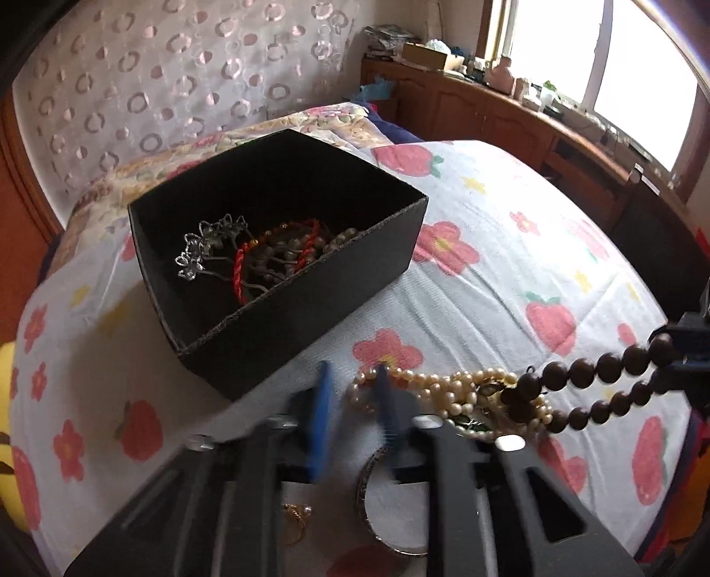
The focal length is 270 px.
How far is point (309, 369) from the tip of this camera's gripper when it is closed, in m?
0.022

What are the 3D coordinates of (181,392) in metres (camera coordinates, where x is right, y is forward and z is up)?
(-0.091, 0.117, -0.048)

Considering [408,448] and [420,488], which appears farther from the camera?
[420,488]

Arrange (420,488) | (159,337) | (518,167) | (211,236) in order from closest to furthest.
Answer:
1. (420,488)
2. (159,337)
3. (211,236)
4. (518,167)

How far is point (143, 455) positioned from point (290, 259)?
14.2 cm

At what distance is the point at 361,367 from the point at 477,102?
1506 millimetres

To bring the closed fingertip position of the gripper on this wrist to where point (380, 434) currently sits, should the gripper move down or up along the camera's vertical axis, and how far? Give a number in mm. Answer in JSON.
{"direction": "down", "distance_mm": 26}

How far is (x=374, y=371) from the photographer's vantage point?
12.7 cm

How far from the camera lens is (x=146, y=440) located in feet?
0.325

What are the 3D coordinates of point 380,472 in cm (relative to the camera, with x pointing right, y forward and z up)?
(1.2, 10.4, -7.5)

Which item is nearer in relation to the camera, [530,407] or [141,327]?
[530,407]

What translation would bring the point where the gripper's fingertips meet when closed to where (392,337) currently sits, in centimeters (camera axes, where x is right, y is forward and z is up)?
(2.1, 1.3, 1.6)

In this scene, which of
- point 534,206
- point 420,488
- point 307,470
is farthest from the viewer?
point 534,206

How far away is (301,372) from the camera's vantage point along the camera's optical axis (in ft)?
0.427

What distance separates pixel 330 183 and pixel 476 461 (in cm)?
16.7

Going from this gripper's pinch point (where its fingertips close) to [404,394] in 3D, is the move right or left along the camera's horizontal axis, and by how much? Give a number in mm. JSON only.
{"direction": "right", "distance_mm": 19}

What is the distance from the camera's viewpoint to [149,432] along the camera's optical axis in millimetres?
102

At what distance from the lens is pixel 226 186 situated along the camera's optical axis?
16.3cm

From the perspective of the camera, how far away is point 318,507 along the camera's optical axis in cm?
9.3

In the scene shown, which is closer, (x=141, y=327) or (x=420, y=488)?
(x=420, y=488)

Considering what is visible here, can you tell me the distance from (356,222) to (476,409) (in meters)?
0.128

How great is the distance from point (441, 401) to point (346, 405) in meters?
0.045

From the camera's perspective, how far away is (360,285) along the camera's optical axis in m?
0.133

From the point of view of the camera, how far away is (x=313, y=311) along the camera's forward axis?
116 millimetres

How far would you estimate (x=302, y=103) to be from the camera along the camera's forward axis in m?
1.562

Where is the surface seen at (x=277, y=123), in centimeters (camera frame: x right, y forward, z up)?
(-33.2, 96.5, 77.0)

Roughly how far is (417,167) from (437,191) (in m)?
0.046
